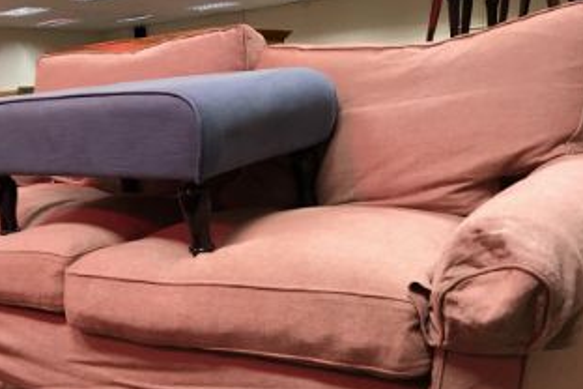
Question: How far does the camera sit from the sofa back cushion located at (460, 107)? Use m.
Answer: about 2.277m

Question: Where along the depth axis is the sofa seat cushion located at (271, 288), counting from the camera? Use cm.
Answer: about 183.0cm

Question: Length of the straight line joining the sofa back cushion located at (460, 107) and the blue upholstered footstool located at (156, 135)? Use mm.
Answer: about 687mm

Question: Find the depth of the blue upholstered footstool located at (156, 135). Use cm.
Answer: about 204.3cm

